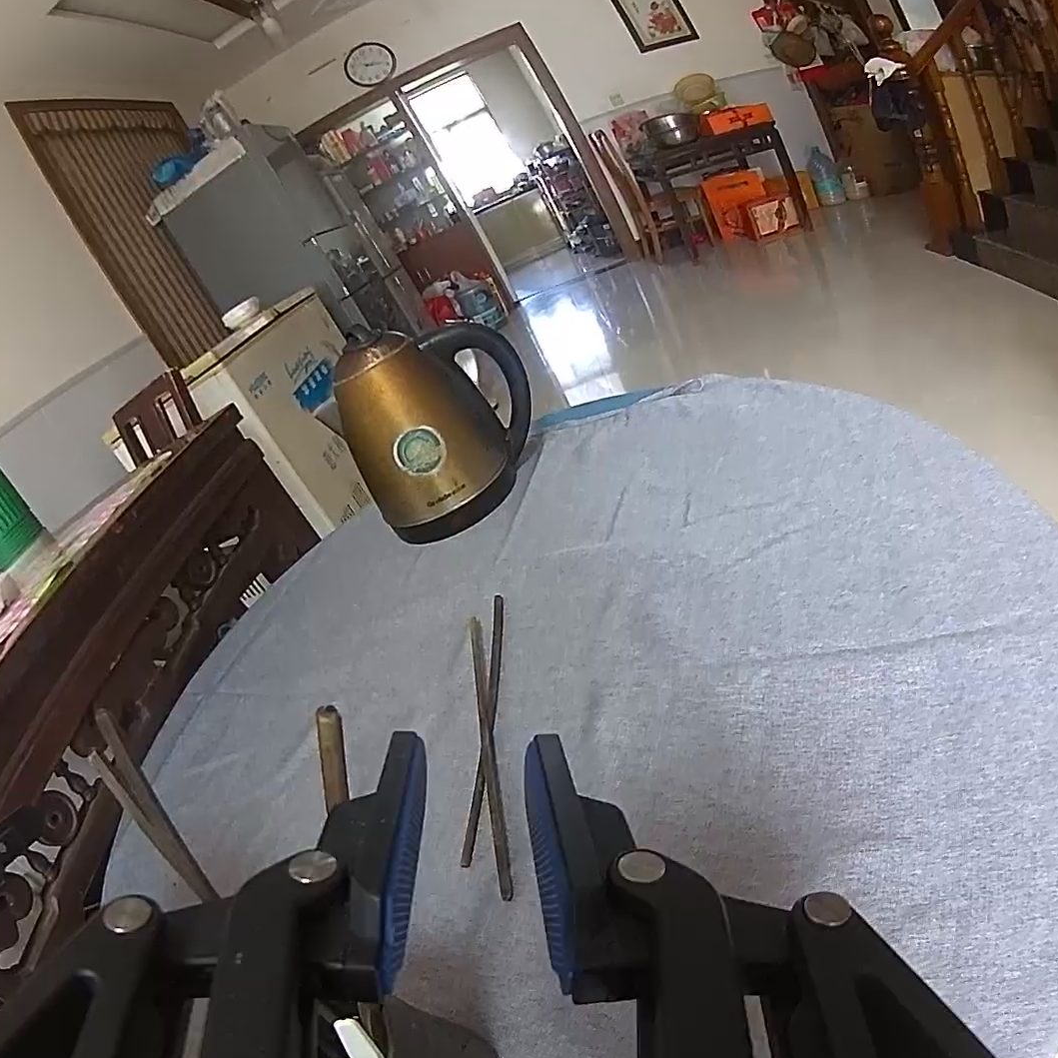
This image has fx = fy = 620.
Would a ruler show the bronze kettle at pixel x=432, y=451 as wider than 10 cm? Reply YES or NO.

YES

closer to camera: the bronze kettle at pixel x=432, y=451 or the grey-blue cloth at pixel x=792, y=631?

grey-blue cloth

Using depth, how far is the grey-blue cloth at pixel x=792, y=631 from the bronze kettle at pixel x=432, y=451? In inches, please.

15.4

